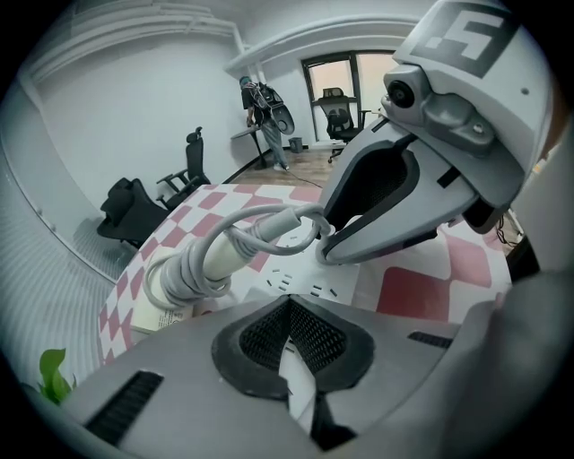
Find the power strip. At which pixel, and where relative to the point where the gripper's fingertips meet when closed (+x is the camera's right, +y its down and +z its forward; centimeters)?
[301,272], offset (0.5, -1.2, 1.3)

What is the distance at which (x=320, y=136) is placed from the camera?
8.490ft

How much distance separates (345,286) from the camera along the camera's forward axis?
0.105 meters

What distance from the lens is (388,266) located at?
0.428 ft

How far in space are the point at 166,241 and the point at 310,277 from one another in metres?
0.362

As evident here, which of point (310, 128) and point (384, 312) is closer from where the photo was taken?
point (384, 312)

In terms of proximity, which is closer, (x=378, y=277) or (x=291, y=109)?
(x=378, y=277)

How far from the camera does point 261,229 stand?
0.082 meters

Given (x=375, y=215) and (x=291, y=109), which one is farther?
(x=291, y=109)

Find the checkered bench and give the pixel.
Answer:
(422, 291)

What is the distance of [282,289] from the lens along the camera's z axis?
117 millimetres

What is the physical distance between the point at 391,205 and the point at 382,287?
0.329ft

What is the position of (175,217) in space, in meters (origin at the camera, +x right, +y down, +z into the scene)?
(-0.344, -0.036, 0.343)

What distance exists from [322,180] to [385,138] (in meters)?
1.870

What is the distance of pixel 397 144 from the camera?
0.066m

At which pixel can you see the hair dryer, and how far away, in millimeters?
[193, 269], 80 millimeters

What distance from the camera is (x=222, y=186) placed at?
380mm

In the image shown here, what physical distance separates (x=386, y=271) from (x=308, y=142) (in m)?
3.277

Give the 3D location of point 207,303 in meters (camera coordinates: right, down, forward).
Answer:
(-0.106, 0.099, 0.150)

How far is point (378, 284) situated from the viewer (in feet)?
0.401
